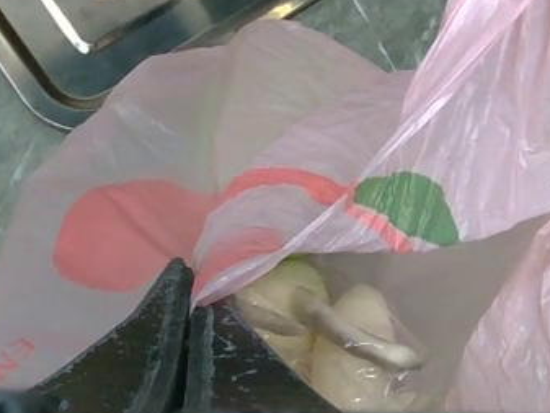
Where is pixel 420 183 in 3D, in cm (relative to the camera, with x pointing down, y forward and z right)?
(-0.4, 13.1, 2.6)

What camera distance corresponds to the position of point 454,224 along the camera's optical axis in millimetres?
136

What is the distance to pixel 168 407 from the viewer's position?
7.7 cm

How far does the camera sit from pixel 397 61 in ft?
1.41

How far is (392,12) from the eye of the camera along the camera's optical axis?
43.5cm

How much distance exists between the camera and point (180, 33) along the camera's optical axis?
38.8 centimetres

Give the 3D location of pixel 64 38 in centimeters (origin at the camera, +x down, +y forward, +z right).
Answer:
(-9.0, 36.7, -11.3)

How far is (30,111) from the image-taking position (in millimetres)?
355

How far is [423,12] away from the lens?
442 millimetres

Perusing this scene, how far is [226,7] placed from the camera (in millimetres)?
400

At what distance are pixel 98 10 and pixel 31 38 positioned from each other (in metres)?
0.04

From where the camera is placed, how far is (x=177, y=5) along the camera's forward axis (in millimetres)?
391

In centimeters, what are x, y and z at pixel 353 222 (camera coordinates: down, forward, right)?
(0.3, 12.6, 1.4)
